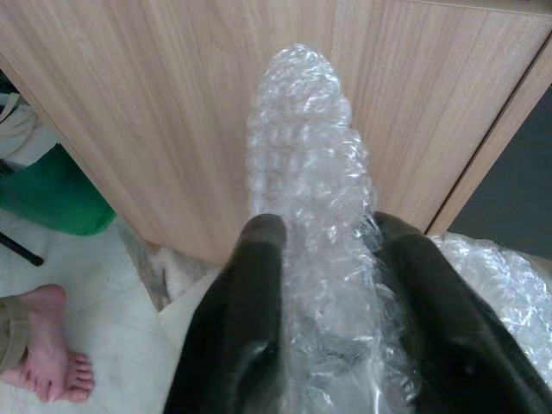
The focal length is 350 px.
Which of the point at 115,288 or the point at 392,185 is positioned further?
the point at 115,288

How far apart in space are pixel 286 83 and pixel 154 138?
1.037 feet

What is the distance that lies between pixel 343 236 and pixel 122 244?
932 mm

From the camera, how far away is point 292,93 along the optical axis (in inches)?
5.76

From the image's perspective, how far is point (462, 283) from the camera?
0.06m

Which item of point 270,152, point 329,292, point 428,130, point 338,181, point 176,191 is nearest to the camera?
point 329,292

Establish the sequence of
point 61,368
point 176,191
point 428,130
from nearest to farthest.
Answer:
1. point 428,130
2. point 176,191
3. point 61,368

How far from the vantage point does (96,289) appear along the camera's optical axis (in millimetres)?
856

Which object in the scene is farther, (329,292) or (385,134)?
(385,134)

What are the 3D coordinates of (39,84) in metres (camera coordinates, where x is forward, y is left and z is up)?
(0.415, 0.278, 0.142)

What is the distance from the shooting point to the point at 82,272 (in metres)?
0.88

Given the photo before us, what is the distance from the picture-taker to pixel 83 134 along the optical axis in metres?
0.48

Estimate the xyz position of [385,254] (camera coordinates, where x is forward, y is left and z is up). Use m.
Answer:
(0.077, -0.024, -0.011)

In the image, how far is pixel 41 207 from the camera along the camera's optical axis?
0.86 metres

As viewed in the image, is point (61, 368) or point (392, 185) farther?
point (61, 368)

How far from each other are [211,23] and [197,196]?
296 mm

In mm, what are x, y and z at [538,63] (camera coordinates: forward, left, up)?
(208, -158, 84)

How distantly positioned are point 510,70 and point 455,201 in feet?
0.48

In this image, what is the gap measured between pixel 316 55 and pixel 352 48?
7.1cm

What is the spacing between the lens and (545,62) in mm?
207

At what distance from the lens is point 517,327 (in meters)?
0.09

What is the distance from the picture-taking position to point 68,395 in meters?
0.71

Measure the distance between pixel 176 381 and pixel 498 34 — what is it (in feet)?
0.80
